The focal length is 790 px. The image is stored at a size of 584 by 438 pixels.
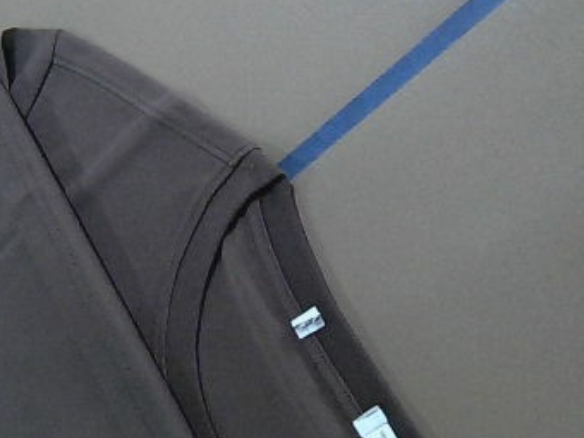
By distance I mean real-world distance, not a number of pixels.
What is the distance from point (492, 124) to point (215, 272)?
0.134m

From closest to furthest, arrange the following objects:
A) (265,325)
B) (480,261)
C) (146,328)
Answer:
(480,261) → (265,325) → (146,328)

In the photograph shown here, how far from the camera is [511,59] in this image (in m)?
0.314

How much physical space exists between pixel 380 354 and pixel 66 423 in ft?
0.543

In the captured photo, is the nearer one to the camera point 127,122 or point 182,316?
point 182,316

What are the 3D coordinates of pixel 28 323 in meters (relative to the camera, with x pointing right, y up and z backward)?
(-0.135, -0.053, -0.400)

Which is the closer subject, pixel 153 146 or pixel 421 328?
pixel 421 328

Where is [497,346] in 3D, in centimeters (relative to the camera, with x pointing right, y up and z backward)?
(7.8, -4.8, -30.1)

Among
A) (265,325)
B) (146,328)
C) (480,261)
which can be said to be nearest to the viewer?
(480,261)

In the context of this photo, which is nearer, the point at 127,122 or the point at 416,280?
the point at 416,280

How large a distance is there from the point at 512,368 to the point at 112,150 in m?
0.214

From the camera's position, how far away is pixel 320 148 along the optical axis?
0.342 m

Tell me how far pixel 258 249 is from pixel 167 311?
0.055m

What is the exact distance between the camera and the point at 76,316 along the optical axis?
1.270 feet

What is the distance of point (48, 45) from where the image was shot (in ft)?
1.369

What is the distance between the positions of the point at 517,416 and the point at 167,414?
155 millimetres

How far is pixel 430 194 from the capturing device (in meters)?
0.320

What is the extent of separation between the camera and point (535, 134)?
0.306m

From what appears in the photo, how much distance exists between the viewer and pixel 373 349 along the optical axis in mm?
321

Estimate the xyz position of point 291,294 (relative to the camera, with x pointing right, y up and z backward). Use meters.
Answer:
(0.000, -0.032, -0.338)

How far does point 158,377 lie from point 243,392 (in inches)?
1.75

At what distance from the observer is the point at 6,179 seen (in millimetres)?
419

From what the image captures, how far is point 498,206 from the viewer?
30.8 centimetres
